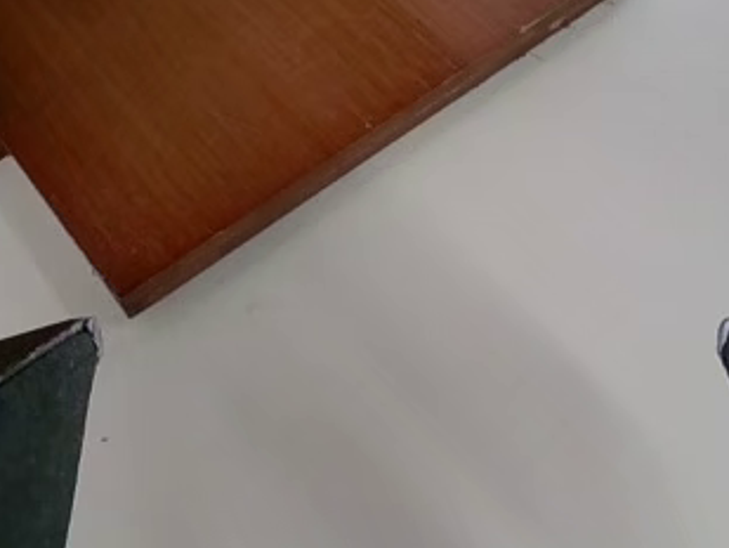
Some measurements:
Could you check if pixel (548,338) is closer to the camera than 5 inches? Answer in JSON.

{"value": false}

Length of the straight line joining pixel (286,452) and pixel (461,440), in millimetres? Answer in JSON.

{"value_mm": 38}

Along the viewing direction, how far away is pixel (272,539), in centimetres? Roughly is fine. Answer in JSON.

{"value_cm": 19}

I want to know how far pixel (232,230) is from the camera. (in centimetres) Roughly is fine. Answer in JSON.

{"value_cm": 23}

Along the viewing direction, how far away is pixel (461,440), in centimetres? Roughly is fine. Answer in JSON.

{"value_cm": 20}

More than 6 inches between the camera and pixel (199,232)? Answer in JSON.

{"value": true}

